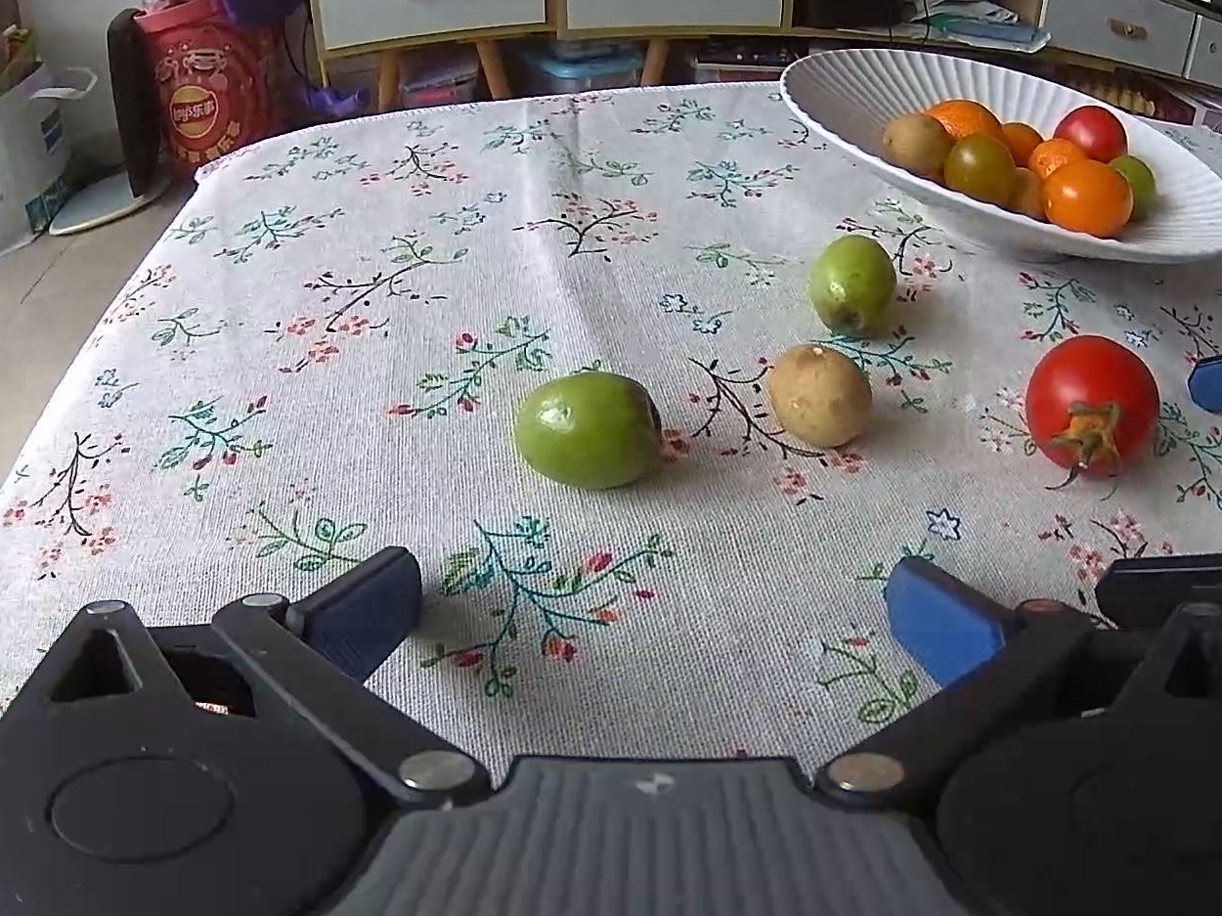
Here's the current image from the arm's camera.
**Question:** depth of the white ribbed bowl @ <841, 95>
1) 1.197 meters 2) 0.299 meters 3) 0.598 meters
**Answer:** 2) 0.299 meters

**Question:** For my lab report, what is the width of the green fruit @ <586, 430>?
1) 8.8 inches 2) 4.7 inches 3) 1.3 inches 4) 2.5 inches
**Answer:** 3) 1.3 inches

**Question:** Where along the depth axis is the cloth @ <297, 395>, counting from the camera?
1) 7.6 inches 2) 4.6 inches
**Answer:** 1) 7.6 inches

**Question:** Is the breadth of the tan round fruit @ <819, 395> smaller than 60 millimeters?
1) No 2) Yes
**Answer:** 2) Yes

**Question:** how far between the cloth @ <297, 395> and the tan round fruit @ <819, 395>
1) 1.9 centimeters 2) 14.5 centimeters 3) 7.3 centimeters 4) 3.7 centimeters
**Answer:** 2) 14.5 centimeters

